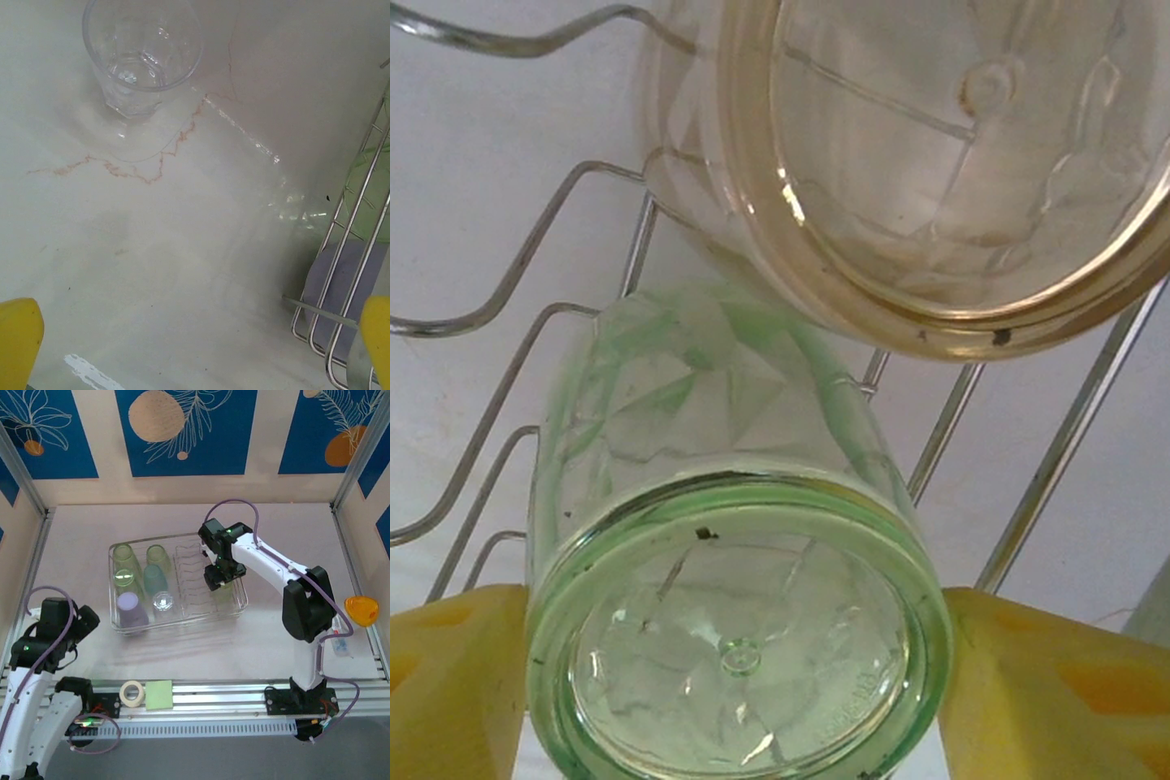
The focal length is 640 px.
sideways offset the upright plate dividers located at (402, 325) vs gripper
0.086 metres left to line up with the upright plate dividers located at (402, 325).
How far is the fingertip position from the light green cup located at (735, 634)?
Approximately 0.014 metres.
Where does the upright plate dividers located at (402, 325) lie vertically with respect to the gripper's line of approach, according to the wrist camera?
Around 0.013 metres up, I think.
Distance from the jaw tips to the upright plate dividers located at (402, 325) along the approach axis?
I'd say 0.085 metres.
